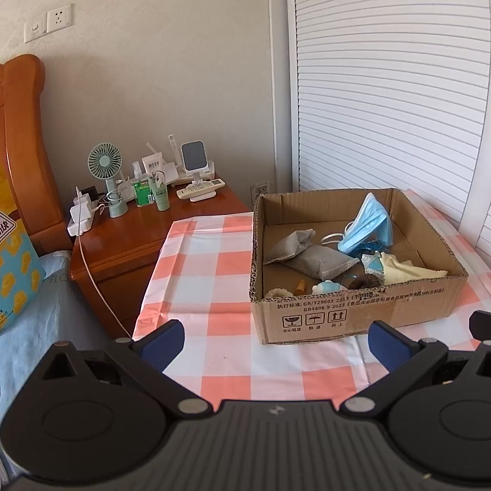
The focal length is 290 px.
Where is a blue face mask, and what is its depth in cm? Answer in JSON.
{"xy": [369, 224], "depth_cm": 38.3}
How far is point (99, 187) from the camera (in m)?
0.778
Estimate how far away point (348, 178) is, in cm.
84.4
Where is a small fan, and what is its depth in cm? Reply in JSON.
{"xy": [105, 164], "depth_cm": 64.4}
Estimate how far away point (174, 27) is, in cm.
65.1
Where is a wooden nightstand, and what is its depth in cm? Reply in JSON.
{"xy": [135, 243], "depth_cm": 60.3}
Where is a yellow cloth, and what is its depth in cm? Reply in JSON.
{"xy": [405, 270], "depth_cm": 33.8}
